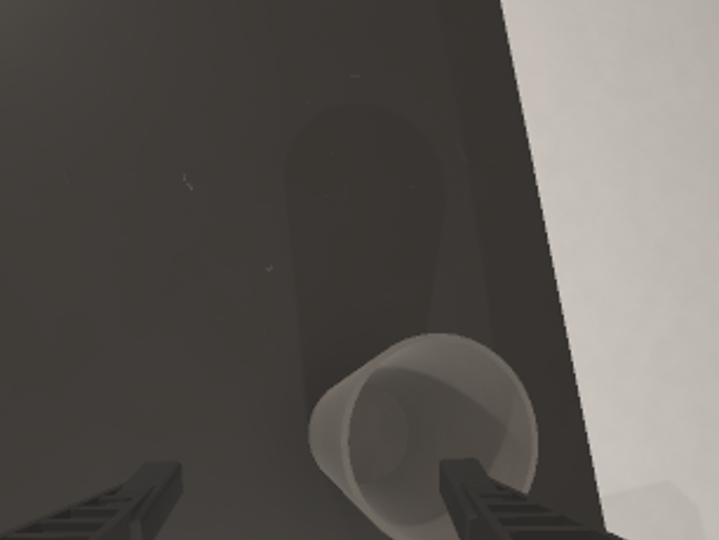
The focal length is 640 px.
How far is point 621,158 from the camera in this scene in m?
1.368

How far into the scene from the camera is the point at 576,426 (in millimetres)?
411

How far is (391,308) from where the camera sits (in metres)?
0.389

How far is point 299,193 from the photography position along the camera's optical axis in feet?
1.269

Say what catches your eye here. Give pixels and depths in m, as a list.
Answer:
- cup (421, 428): 0.357 m

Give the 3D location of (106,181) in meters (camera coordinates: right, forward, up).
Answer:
(-0.140, 0.353, 0.048)

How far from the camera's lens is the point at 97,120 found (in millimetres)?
359

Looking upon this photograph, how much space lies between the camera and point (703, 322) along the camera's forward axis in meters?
1.343

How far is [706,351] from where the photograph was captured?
1330mm

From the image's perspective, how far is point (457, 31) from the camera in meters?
0.448
